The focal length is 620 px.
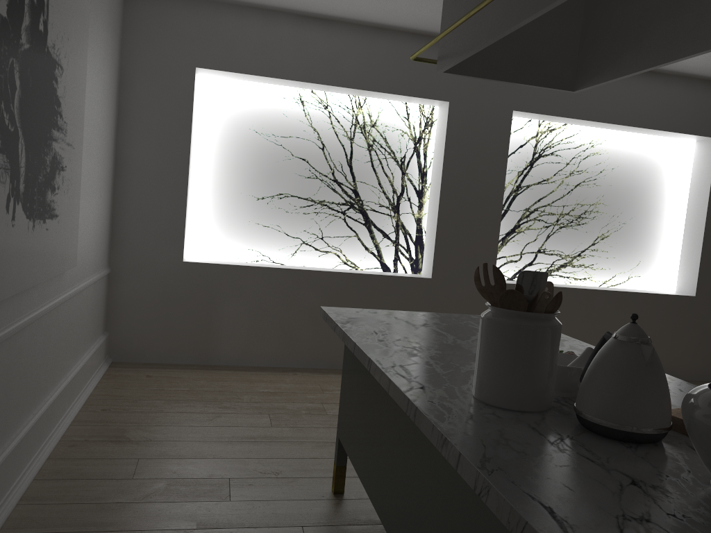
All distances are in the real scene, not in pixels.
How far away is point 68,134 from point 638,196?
14.7ft

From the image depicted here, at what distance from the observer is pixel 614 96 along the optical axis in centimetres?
462

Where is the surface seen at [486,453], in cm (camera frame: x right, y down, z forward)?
(22, 31, 103)

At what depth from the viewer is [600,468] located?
1.01m

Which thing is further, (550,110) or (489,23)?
(550,110)

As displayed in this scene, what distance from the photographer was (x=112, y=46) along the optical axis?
356 centimetres

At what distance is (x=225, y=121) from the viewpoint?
14.5 feet

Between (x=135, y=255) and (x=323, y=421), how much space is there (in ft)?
5.66

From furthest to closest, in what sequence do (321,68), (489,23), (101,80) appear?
(321,68), (101,80), (489,23)

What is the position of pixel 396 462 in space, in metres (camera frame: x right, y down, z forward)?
(0.11, 0.53, 1.66)

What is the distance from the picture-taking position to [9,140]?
1.84 m

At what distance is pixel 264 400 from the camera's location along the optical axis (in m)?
3.51

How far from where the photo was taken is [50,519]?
6.73ft

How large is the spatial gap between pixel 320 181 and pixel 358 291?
907 millimetres

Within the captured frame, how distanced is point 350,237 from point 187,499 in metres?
2.73

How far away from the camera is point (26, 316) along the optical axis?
225 cm

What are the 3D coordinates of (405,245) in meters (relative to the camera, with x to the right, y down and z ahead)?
(0.39, -0.17, 4.81)

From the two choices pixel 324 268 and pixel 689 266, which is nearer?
pixel 324 268

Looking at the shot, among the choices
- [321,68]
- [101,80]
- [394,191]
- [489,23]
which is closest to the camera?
[489,23]

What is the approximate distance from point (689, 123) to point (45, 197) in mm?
4579

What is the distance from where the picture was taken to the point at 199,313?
13.5 ft

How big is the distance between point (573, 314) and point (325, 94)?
8.24ft
